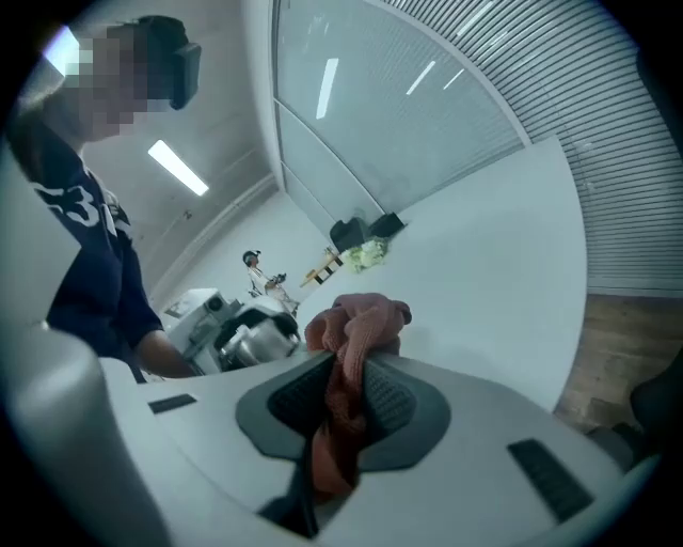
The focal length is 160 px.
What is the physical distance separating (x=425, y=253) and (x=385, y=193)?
0.98 metres

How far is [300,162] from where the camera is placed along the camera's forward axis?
1.77 metres

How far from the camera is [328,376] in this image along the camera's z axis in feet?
0.29

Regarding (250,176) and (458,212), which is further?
(250,176)

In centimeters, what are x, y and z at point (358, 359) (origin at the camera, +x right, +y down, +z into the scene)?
(0.8, 5.0, 8.6)

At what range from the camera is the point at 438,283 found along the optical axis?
24.2 cm

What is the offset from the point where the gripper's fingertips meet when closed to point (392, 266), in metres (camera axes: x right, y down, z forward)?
(0.137, -0.071, 0.327)

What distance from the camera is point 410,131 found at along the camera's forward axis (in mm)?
642

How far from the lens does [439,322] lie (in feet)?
0.60

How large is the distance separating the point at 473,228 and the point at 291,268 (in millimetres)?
3390

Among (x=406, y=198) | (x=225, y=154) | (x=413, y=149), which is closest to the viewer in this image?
(x=413, y=149)

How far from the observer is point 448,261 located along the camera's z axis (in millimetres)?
264

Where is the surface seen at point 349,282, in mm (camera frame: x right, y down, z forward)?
(18, 36, 604)

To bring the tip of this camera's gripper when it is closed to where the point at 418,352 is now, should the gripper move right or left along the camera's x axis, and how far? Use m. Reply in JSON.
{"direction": "right", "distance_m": 0.095}

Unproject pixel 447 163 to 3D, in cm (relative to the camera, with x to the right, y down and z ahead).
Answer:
(51.0, -54.1, 63.4)

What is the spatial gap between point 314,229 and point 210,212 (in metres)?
2.35

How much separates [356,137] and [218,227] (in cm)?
327.6

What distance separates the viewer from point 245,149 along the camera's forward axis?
8.122 ft

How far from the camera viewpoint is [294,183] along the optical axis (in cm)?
245.6

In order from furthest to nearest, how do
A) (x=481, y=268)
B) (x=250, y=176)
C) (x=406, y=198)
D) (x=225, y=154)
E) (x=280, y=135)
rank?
(x=250, y=176) > (x=225, y=154) > (x=280, y=135) > (x=406, y=198) > (x=481, y=268)

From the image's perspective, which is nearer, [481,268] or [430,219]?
[481,268]

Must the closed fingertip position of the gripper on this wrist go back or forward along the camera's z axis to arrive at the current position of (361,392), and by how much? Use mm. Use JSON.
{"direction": "back", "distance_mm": 23}

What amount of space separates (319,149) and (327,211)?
104.4 centimetres

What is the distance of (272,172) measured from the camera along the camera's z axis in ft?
9.19

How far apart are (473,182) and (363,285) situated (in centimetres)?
57.1

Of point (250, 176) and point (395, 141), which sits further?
point (250, 176)

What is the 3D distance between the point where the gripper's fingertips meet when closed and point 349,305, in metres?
0.03
